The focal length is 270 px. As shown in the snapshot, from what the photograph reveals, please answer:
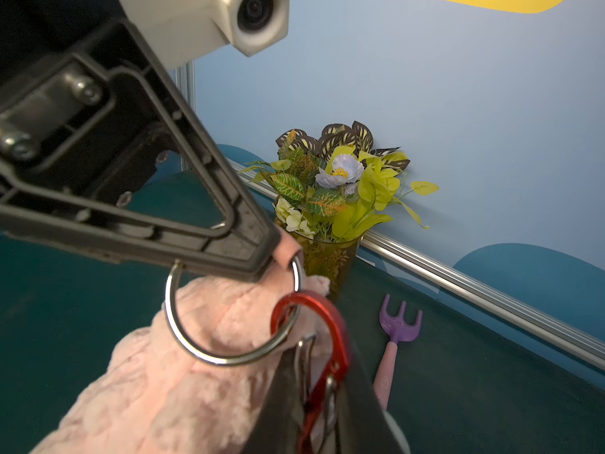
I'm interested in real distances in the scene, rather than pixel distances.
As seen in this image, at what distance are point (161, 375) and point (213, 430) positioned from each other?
25 mm

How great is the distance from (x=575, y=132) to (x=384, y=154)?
279mm

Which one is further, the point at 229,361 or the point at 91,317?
the point at 91,317

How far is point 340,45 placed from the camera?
0.491 metres

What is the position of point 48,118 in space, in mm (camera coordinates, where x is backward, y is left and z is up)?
(-78, 75, 30)

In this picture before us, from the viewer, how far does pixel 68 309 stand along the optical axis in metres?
0.445

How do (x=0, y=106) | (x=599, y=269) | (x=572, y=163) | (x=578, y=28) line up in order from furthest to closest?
1. (x=599, y=269)
2. (x=572, y=163)
3. (x=578, y=28)
4. (x=0, y=106)

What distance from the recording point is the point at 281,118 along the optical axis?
2.061ft

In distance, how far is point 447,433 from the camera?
0.397 meters

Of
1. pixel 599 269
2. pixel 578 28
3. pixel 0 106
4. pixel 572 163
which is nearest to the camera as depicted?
pixel 0 106

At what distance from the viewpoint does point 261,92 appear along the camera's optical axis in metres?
0.627

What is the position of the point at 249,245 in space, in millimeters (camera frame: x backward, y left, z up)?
(-91, 18, -5)

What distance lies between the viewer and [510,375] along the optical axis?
1.595 ft

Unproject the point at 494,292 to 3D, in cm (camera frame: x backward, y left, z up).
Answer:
(-52.5, -37.6, -11.8)

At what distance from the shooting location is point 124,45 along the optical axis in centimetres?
8.8

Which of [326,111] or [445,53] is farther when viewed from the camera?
[326,111]

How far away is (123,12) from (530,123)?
0.531 meters

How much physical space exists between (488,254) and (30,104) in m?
0.631

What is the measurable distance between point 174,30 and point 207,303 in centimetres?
10.5

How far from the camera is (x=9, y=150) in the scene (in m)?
0.073

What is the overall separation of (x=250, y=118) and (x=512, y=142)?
1.828 ft

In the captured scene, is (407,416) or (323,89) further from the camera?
(323,89)

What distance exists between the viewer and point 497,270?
1.719 feet
